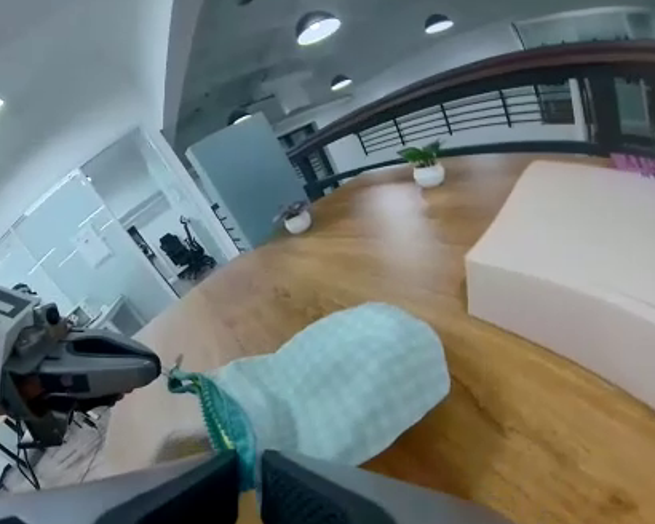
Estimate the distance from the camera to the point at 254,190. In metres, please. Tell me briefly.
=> About 0.66 metres.
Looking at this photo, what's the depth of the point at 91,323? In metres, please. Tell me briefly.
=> Depth: 1.59 metres.
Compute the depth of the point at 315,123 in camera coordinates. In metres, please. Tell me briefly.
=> It's roughly 6.25 metres from the lens.
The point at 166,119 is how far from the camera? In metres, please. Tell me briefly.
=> 2.26 metres from the camera.
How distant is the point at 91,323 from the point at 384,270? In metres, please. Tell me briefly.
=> Somewhere around 2.71 metres.
